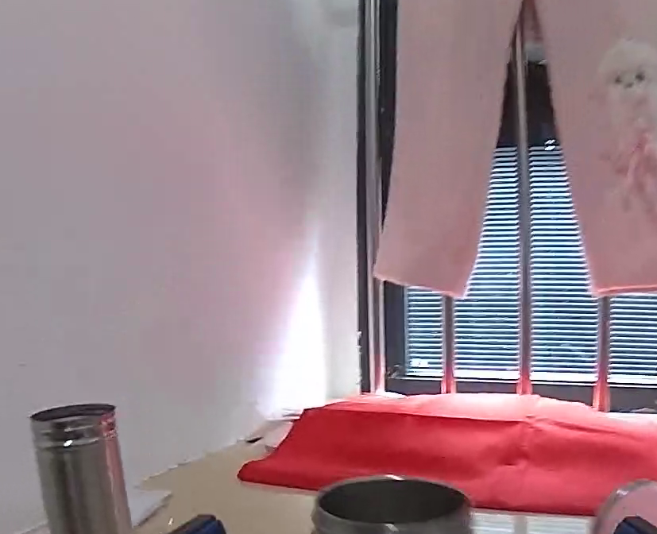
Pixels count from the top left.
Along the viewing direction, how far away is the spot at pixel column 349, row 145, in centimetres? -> 117.8 centimetres
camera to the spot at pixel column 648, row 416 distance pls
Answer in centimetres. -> 83.8 centimetres
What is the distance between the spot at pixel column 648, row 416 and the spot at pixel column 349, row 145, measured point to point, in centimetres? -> 76.0 centimetres
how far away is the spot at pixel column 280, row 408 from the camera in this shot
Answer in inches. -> 39.7 inches
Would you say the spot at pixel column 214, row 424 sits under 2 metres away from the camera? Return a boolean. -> True
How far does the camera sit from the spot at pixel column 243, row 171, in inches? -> 36.4 inches
